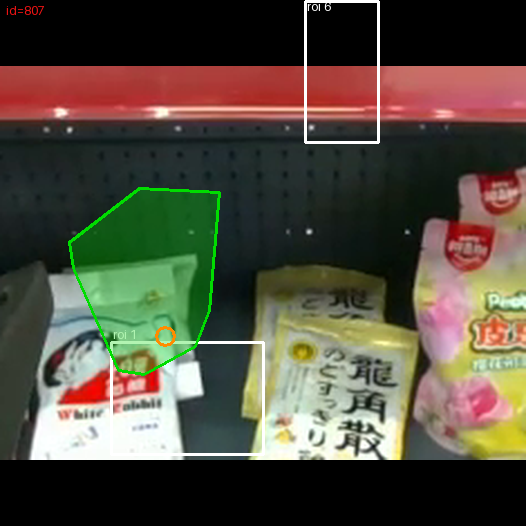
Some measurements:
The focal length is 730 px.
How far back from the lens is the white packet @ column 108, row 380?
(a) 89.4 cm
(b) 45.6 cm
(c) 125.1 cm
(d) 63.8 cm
d
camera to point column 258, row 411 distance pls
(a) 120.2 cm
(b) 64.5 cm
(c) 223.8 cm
b
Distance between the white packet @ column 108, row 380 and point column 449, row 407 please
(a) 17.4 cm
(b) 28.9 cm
b
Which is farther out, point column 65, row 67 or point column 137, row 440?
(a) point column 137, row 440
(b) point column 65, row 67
a
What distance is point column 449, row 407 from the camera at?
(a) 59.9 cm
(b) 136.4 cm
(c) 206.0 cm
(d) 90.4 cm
a
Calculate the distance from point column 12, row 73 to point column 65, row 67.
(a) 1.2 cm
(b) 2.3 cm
b
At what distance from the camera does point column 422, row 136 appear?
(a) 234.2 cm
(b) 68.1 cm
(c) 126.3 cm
b
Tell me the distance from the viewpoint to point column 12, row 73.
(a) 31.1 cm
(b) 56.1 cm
a
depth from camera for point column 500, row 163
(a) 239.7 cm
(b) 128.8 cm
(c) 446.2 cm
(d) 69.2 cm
d
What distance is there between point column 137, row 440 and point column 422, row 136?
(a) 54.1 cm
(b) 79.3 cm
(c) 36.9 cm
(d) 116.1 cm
c
